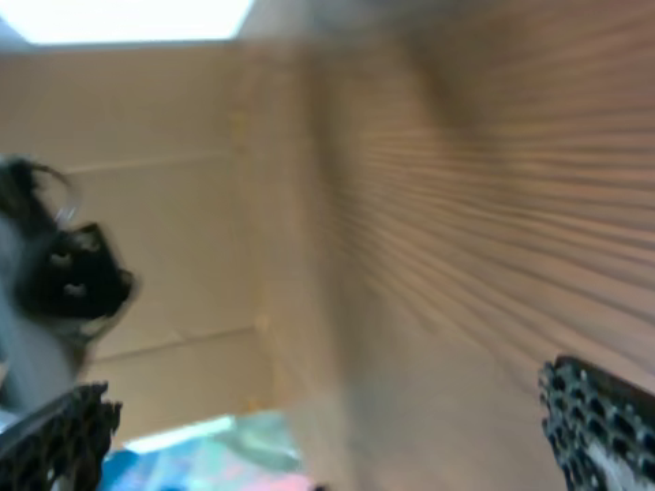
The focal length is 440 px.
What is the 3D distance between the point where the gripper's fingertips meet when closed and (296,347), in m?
0.622

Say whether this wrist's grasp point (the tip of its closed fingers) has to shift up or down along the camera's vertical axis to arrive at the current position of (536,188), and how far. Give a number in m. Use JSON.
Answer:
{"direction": "up", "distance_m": 0.059}

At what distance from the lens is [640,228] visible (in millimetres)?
157

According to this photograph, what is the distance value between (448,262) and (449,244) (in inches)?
0.46

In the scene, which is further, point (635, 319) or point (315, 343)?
point (315, 343)

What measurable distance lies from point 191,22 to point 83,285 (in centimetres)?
62.0

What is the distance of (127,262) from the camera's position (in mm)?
877

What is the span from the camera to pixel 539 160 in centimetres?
19.4

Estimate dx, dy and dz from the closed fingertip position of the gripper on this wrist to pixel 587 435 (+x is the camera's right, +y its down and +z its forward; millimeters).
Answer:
(46, -3, -22)

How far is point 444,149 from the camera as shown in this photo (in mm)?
257

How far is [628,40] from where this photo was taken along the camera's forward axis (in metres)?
0.151

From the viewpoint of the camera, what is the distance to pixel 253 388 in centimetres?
101.6

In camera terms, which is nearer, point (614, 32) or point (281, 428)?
point (614, 32)

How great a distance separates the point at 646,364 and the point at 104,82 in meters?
0.901

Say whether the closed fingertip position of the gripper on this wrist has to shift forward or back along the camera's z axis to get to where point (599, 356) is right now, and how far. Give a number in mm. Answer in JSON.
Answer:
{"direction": "forward", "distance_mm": 86}

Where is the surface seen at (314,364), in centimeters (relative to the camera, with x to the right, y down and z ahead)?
(-1.8, 16.4, 60.8)

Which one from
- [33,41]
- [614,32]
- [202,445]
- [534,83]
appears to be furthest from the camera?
[202,445]

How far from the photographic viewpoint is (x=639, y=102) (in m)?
0.151

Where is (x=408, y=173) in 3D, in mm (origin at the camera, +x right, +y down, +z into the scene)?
(54, -48, 298)

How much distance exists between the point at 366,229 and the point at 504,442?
19.0cm

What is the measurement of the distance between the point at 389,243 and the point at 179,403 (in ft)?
2.644

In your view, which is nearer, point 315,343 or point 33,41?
point 315,343

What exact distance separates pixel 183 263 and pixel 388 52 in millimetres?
724

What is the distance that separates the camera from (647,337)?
0.161 metres

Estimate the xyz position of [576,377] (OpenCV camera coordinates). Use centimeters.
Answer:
(4.7, 2.5, 8.4)

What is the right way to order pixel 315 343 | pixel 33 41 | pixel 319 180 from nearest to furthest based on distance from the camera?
1. pixel 319 180
2. pixel 315 343
3. pixel 33 41

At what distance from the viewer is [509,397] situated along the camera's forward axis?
9.35 inches
